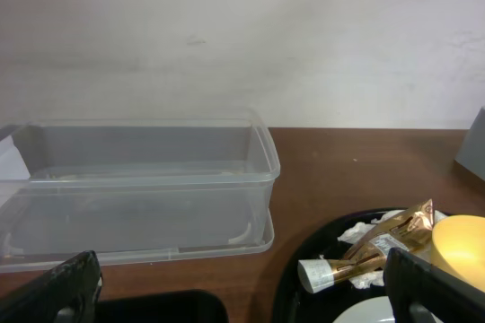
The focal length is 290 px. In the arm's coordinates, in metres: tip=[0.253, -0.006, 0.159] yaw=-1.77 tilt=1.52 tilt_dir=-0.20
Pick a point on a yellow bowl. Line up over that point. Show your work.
Yellow bowl: pixel (482, 248)
Where the gripper would land: below the picture
Gap right in the picture: about 0.266 m
Gap up in the picture: about 0.162 m
Picture right, in the arm's axes = (cos(yaw), sin(yaw)) = (cos(-1.77), sin(-1.77)) = (-0.198, -0.980)
Picture up, in the arm's axes = (-sin(yaw), cos(yaw)) = (0.980, -0.198)
Move = gap right * picture right + gap up * picture up = 0.266 * (-0.198, -0.980) + 0.162 * (0.980, -0.198) = (0.106, -0.293) m
Target = tip + move = (0.253, -0.006) + (0.106, -0.293) = (0.359, -0.299) m
Distance to move = sqrt(0.106^2 + (-0.293)^2) = 0.312 m
Already lined up (within 0.02 m)? 0.312 >= 0.02, so no
